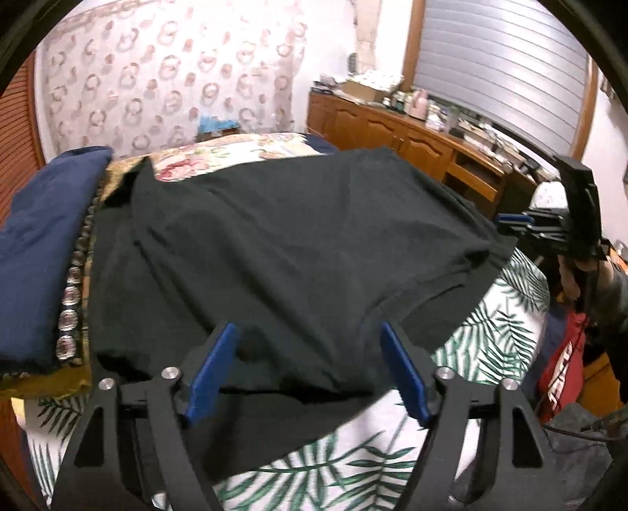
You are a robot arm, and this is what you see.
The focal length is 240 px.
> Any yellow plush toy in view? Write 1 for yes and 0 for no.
0
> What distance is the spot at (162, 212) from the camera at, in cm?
20.0 cm
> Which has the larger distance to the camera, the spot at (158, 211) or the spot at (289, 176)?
the spot at (289, 176)
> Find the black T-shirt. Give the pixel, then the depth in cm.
(282, 243), 23.8 cm
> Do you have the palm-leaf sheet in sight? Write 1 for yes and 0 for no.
1
